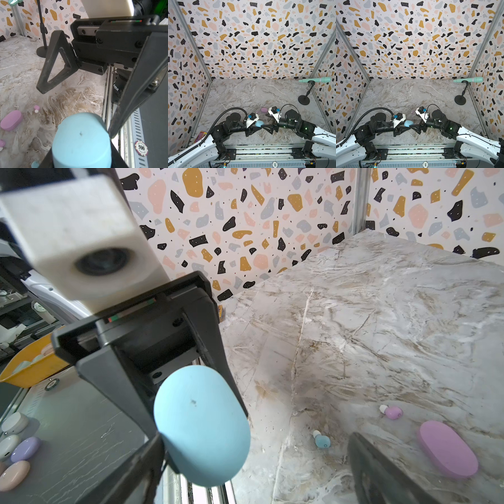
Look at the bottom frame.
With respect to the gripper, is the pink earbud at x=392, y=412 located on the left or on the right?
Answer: right
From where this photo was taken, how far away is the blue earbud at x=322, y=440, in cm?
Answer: 28.8
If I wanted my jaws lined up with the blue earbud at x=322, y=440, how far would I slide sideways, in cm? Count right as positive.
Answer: 10.3
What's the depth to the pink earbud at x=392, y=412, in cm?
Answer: 28.3
